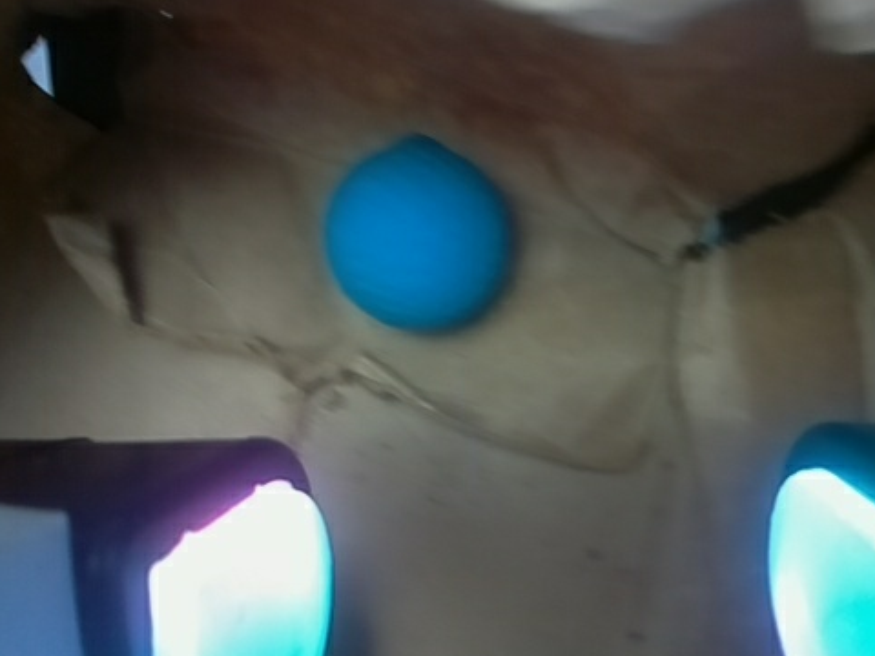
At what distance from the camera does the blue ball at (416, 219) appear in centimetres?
12.5 cm
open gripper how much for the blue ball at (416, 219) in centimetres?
4.1 cm
